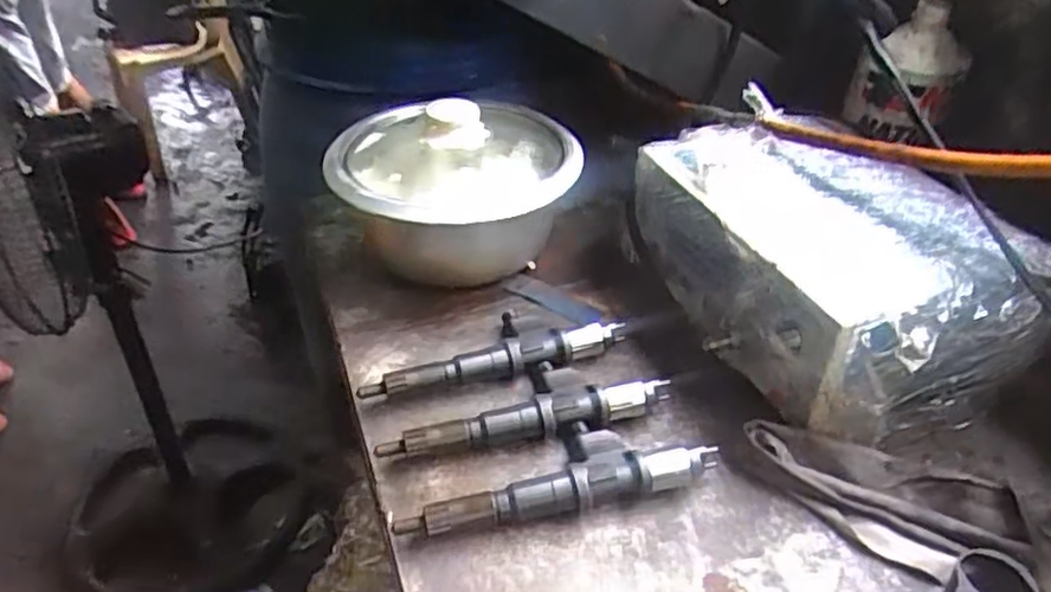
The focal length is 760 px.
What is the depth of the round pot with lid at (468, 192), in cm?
68.0
